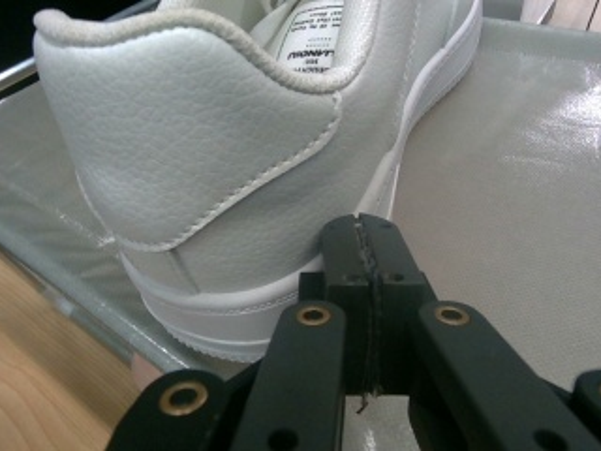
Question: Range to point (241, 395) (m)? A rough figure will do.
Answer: Around 0.06 meters.

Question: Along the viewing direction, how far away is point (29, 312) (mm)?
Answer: Around 393 millimeters.

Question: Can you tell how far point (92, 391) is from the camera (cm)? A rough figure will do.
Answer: Around 33 centimeters.

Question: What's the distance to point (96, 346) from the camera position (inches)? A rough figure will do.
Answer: Around 14 inches.

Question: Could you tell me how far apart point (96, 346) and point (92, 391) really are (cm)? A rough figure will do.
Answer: Around 4 centimeters.

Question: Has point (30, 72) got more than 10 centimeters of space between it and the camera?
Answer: Yes.

